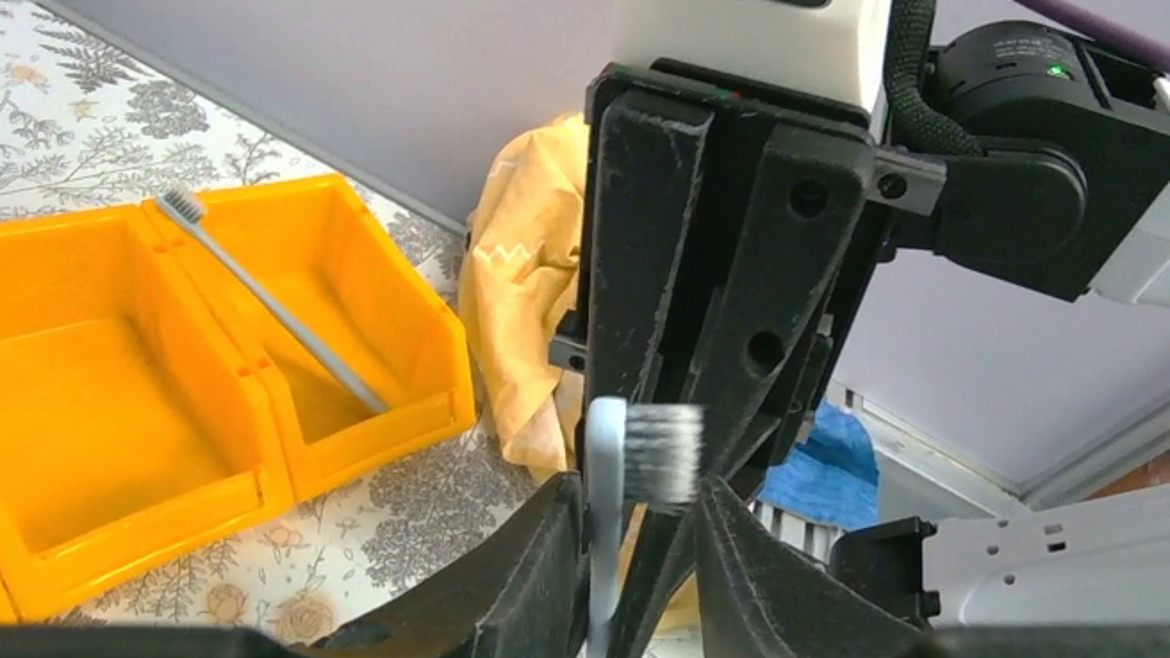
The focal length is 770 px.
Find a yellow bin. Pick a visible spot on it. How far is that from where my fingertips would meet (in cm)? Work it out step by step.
Where the fingertips would meet: at (637, 486), depth: about 14.9 cm
Yellow bin: at (66, 400), depth: about 40.6 cm
Ahead = object depth - fingertip depth = 40.6 - 14.9 = 25.7 cm
Right of the fingertips: about -30.9 cm
Down from the fingertips: about -1.3 cm
Straight-line distance = sqrt(ahead^2 + right^2 + down^2) = sqrt(25.7^2 + (-30.9)^2 + (-1.3)^2) = 40.2 cm
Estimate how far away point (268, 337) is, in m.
0.48
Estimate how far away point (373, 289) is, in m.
0.49
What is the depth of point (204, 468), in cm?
41.9
